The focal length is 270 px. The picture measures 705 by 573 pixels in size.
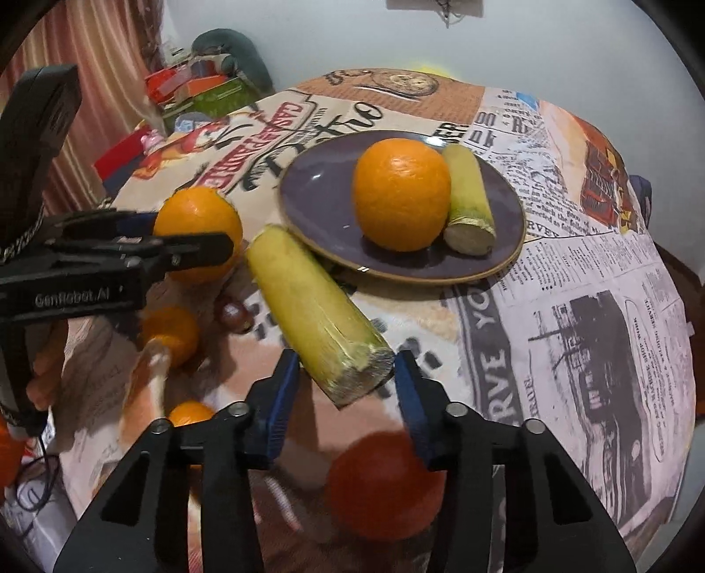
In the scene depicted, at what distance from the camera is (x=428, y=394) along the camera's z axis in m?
0.083

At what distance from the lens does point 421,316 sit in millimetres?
144

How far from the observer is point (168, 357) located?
110 mm

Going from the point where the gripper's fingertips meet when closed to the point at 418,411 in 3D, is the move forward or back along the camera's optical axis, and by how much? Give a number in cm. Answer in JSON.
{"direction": "back", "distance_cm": 5.1}

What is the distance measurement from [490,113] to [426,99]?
0.116 m

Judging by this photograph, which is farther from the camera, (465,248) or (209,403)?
(465,248)

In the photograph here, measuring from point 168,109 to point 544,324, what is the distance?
5.849ft

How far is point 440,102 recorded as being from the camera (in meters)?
0.363

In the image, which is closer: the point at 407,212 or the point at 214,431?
the point at 214,431

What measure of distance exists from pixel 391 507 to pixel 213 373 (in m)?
0.115

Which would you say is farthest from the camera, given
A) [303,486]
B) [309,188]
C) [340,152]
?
[340,152]

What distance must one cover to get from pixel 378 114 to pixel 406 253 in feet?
1.013

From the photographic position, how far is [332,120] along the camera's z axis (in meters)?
0.345

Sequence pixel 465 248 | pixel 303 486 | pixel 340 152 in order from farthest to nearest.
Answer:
pixel 340 152 > pixel 465 248 > pixel 303 486

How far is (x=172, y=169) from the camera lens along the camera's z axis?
281 mm

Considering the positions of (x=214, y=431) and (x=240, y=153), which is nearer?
(x=214, y=431)

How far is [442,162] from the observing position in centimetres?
12.8

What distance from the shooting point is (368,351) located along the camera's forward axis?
0.106 m

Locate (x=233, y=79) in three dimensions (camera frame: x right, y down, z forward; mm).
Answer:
(-616, -1175, 1076)

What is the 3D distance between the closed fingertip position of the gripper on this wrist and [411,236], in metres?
0.073

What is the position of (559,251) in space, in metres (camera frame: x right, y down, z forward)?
(0.163, -0.031, 0.159)

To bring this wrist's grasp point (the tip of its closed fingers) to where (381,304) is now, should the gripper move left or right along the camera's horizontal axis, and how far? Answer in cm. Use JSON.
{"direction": "right", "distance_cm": 1.9}

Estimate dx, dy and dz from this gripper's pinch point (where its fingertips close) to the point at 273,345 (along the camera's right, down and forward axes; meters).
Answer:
(-0.040, -0.007, 0.015)

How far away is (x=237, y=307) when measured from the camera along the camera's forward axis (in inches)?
5.86

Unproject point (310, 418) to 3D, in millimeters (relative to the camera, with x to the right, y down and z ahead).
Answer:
(-16, 61, 120)

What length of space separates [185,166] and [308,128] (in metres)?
0.178

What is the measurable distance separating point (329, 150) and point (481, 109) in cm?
31.1
